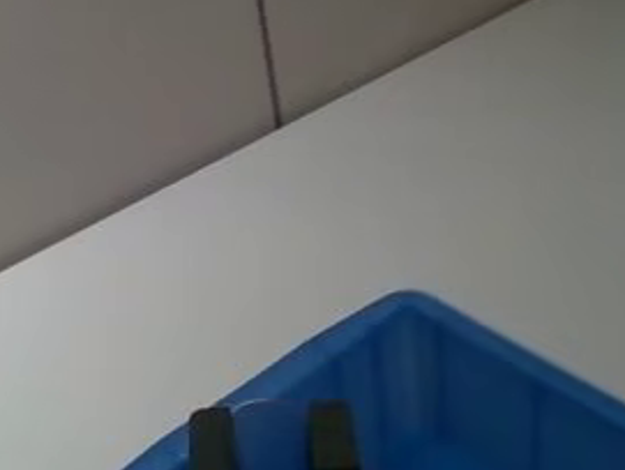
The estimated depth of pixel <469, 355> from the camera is 361 mm.
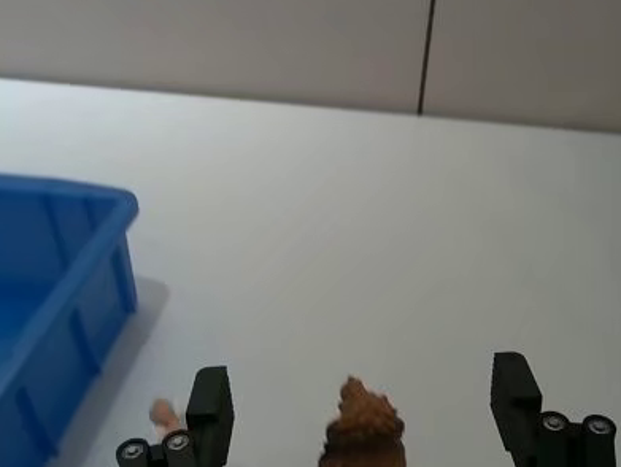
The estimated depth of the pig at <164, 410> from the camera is 262 mm.
